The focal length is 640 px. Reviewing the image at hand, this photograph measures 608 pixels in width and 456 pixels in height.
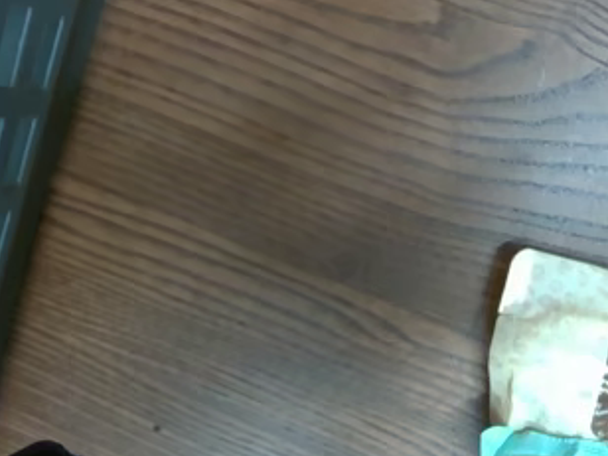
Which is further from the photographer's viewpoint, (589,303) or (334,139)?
(334,139)

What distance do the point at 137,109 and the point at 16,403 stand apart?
5.93 inches

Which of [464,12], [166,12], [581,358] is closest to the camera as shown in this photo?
[581,358]

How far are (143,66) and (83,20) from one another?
30mm

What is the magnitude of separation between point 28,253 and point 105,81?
85mm

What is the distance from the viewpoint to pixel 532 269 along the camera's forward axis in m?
0.24

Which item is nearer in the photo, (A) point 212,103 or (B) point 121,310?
(A) point 212,103

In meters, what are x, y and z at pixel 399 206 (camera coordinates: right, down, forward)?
(0.041, -0.009, 0.270)

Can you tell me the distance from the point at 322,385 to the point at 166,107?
0.14 m

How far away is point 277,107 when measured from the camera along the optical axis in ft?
0.90

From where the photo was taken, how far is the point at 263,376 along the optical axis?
0.957 ft

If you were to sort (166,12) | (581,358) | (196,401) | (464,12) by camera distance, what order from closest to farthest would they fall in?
1. (581,358)
2. (464,12)
3. (166,12)
4. (196,401)

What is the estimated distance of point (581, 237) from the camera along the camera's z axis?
256 millimetres

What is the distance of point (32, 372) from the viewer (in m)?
0.31

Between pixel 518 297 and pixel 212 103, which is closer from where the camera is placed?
pixel 518 297

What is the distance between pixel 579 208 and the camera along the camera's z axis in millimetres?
255

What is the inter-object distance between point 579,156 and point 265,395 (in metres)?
0.17

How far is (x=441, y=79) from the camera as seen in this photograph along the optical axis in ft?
0.85

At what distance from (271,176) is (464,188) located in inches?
3.23

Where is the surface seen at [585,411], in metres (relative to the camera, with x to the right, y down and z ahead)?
(0.107, 0.070, 0.230)

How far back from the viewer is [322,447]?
0.954 feet

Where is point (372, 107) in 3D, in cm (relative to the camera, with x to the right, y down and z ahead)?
(2.9, -5.0, 26.7)

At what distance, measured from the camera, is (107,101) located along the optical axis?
28.9 cm
